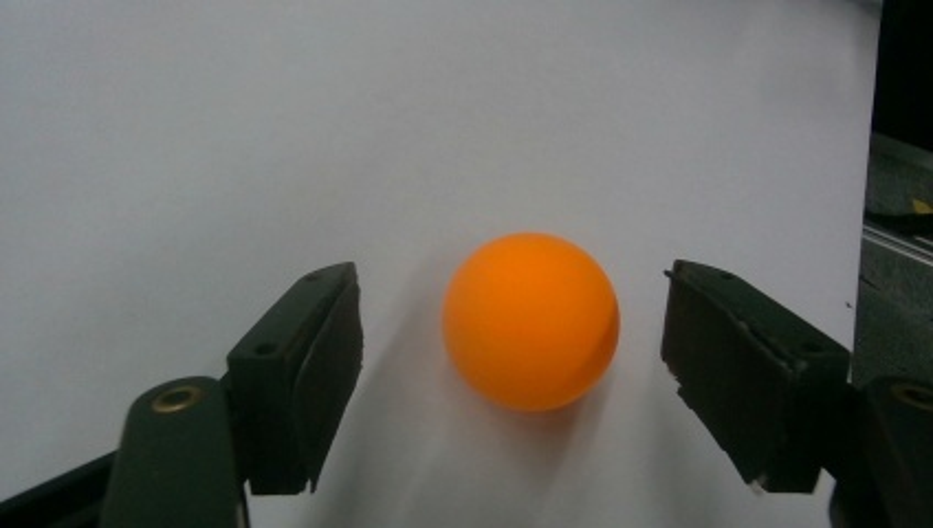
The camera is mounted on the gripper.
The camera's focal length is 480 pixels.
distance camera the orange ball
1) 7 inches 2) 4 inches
2) 4 inches
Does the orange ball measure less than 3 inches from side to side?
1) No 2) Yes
2) Yes
